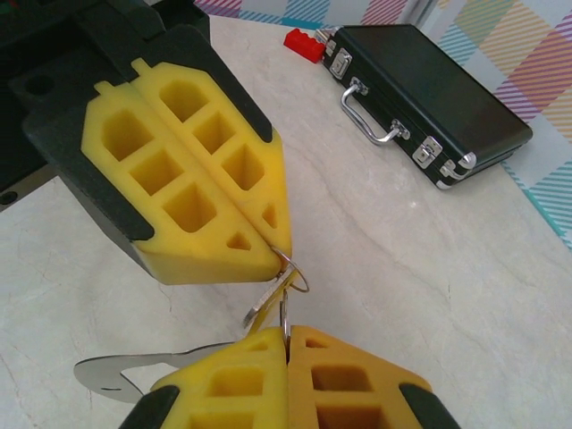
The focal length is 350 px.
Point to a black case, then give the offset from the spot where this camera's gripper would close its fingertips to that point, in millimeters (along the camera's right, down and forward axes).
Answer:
(429, 95), offset (209, -207, 405)

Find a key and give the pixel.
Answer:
(265, 306)

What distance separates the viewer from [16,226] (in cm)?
28.3

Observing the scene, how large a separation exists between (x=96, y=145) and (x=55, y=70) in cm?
2.5

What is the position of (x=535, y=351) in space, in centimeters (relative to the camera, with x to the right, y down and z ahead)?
(27.5, 14.7, 37.6)

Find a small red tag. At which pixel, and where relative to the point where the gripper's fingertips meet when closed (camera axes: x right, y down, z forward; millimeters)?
(304, 43), offset (35, -316, 476)

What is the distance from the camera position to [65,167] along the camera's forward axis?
79 mm

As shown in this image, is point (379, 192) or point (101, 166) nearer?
point (101, 166)

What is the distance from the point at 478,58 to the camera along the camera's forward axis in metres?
0.64

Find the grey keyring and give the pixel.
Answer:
(297, 275)

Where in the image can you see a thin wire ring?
[284,320]

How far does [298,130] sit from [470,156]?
0.22 metres

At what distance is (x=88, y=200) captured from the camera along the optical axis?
0.08m

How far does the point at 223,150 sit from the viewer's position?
0.10 m

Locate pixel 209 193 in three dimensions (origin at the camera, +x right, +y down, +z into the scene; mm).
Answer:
(-19, -6, 91)

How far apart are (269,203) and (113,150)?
0.04m

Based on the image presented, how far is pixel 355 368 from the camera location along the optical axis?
0.232 feet

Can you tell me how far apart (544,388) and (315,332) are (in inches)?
15.73

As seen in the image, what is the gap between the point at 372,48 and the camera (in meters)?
0.53

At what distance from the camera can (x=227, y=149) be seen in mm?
95

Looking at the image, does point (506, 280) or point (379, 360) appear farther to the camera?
point (506, 280)

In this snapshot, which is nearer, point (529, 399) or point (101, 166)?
point (101, 166)
